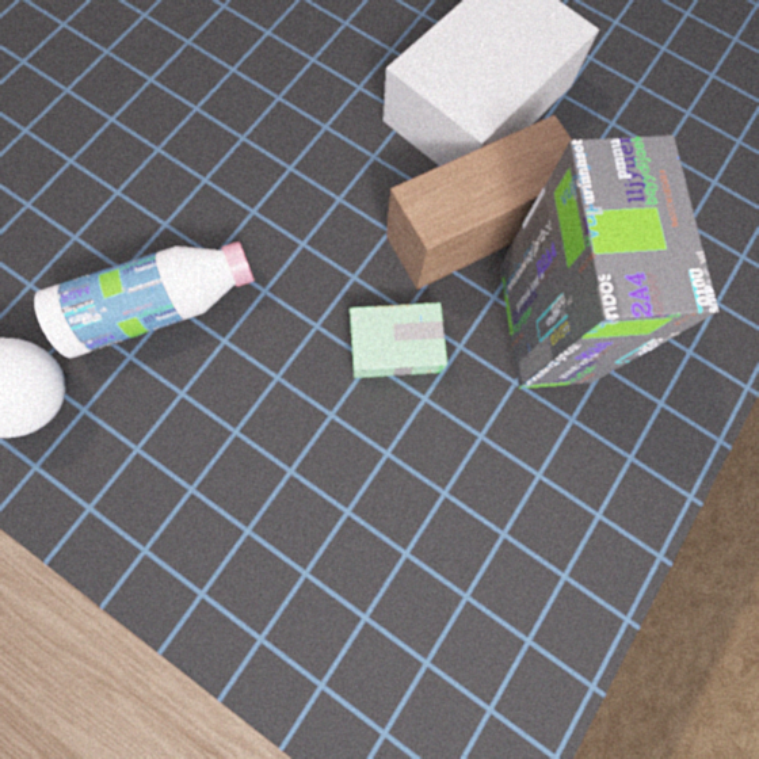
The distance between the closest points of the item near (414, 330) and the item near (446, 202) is 2.2 cm.
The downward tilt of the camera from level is 76 degrees.
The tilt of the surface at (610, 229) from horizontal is 0 degrees.
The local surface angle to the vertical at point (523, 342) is 0 degrees.
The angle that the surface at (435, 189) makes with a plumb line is 90 degrees.
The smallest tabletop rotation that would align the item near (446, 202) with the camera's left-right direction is 28 degrees.
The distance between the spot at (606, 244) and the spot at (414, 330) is 15.3 cm.
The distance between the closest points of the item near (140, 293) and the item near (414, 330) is 7.6 cm.
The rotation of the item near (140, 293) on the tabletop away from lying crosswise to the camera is 21 degrees.
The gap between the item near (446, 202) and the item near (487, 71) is 0.9 cm.
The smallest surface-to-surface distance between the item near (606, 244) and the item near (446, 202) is 1.3 cm.
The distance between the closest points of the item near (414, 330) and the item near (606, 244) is 5.7 cm.
